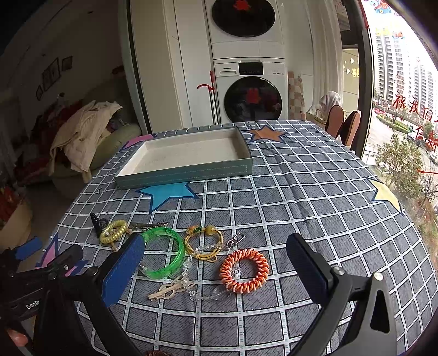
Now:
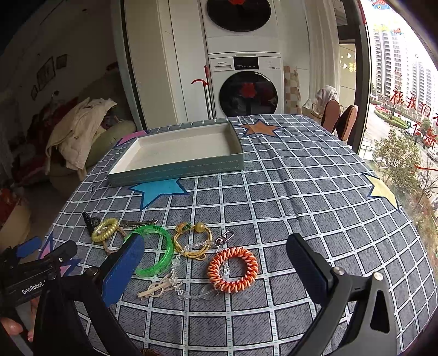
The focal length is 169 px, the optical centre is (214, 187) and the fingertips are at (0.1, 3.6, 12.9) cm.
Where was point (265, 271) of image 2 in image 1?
[275, 272]
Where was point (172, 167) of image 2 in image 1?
[181, 171]
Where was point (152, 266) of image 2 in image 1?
[163, 268]
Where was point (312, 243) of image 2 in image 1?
[319, 245]
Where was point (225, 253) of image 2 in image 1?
[237, 255]
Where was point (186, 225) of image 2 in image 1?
[197, 228]
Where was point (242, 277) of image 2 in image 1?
[254, 278]
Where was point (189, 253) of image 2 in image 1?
[200, 255]
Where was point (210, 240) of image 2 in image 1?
[221, 242]
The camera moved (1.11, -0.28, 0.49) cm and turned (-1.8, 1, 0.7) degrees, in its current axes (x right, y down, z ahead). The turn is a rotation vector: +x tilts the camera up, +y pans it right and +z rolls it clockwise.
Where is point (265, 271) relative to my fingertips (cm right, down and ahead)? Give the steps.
In image 1: (275, 272)
Lens distortion: too large to triangulate
Estimated depth ≈ 16.4 cm
Right of the camera ≈ 5.7 cm
Down from the camera ≈ 9.4 cm
Offset = (right, down, depth) - fingertips = (5.7, 9.4, 16.4) - (0.1, 3.6, 12.9) = (5.6, 5.8, 3.5) cm
Between the fingers? no
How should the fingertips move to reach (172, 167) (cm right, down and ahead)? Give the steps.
In image 1: (181, 171)
Lens distortion: small
Without the rotation = (181, 171) rotated by (1.8, -1, -0.7) degrees = (178, 166)
Shift in x = 178 - 172 = 6 px, too small to triangulate
Estimated depth ≈ 30.5 cm
Right of the camera = (x - centre x) · depth / focal length = (172 - 214) · 30.5 / 169 = -7.6 cm
Down from the camera = (y - centre y) · depth / focal length = (167 - 187) · 30.5 / 169 = -3.6 cm
Offset = (right, down, depth) - fingertips = (-7.6, -3.6, 30.5) - (0.1, 3.6, 12.9) = (-7.7, -7.2, 17.6) cm
Between the fingers? no
